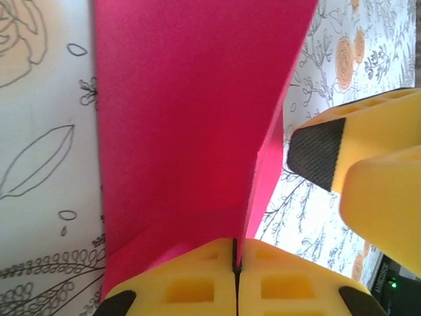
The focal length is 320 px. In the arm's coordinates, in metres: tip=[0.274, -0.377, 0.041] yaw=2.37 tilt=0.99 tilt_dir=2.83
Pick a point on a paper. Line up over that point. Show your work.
Paper: pixel (187, 88)
Spot straight below the gripper: (236, 253)
Offset right in the picture ≈ -0.003 m
Offset up in the picture ≈ 0.049 m
Picture right, in the arm's axes = (cos(yaw), sin(yaw)) = (cos(2.37), sin(2.37)) = (-0.717, 0.697)
Picture up, in the arm's axes = (-sin(yaw), cos(yaw)) = (-0.697, -0.717)
Move = offset right × picture right + offset up × picture up = -0.003 × (-0.717, 0.697) + 0.049 × (-0.697, -0.717) = (-0.032, -0.037) m
Goal = tip + move = (0.274, -0.377) + (-0.032, -0.037) = (0.242, -0.414) m
Length of the move = √((-0.032)² + (-0.037)²) = 0.049 m
Lined up to begin with (within 0.02 m)? 0.049 ≥ 0.02, so no
